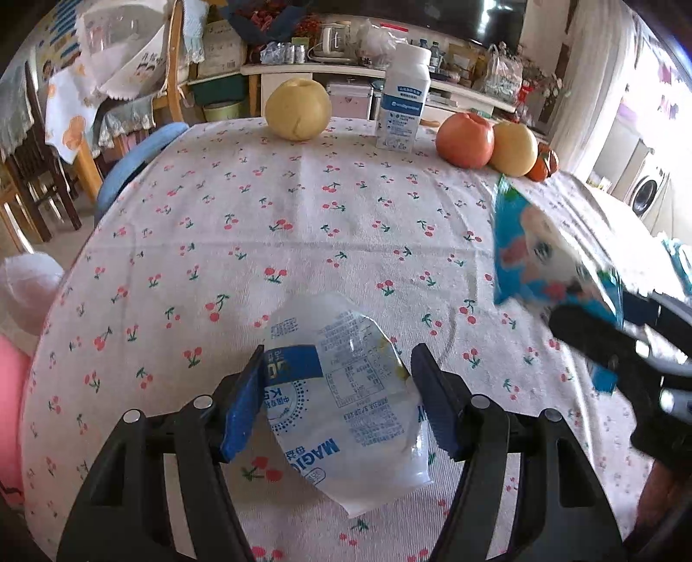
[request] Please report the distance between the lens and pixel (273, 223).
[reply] 186 mm.
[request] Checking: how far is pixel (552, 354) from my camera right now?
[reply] 135 mm.
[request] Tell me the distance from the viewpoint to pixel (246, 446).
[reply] 96 mm.
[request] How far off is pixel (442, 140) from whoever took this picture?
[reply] 271 mm.
